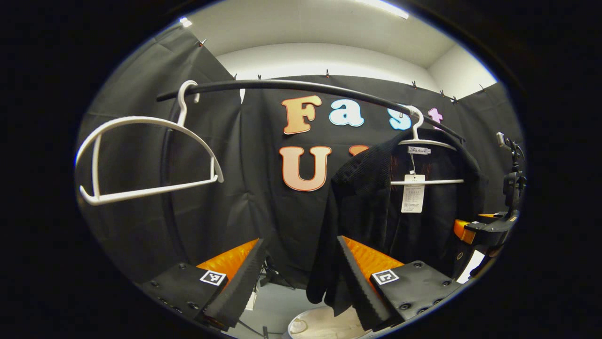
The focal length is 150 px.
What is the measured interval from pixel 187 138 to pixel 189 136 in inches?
0.71

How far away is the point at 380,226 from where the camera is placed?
10.52 inches

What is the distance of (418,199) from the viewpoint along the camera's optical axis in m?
0.259

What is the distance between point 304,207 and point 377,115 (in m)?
0.951

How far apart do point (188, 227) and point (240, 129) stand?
900 millimetres

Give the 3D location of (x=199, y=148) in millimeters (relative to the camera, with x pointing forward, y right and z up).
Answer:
(622, -501, 134)

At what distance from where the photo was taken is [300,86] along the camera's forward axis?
0.707ft

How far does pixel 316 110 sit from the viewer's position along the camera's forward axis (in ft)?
3.434

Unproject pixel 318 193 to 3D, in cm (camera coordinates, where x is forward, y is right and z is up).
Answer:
(100.8, 12.7, -16.6)

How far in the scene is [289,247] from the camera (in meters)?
1.044

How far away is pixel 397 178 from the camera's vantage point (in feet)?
0.944

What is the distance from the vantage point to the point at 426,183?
249mm

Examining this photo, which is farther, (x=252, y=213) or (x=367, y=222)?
(x=252, y=213)

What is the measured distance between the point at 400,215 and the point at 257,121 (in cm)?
116.6

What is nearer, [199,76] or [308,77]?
[199,76]

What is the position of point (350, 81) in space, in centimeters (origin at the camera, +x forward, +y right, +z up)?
(102.4, 43.5, 87.9)

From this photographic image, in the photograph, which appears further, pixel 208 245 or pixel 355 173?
pixel 208 245

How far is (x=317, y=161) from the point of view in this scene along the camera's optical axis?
100.8 cm

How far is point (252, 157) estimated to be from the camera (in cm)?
107.6

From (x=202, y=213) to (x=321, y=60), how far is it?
5.660ft

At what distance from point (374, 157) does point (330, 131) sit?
78.2 centimetres

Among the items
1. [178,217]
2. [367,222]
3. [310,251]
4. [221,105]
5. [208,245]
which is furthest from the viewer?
[310,251]

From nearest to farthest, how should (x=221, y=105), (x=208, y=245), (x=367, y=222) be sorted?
(x=367, y=222)
(x=208, y=245)
(x=221, y=105)
